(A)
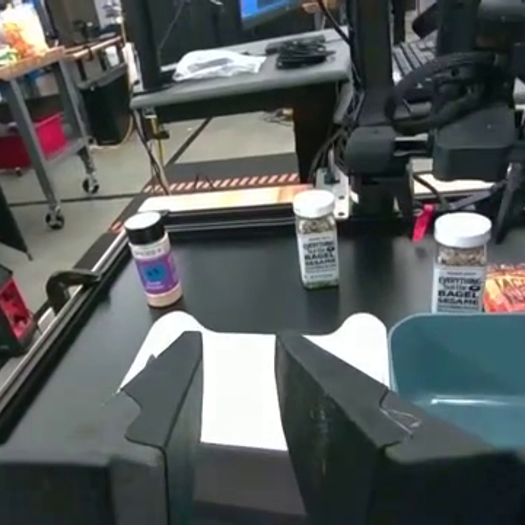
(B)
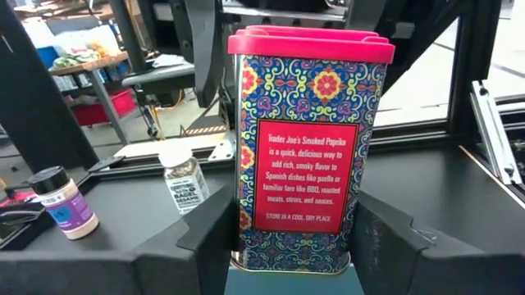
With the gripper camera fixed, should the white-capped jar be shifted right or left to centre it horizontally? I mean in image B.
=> right
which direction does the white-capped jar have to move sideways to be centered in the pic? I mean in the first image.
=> left
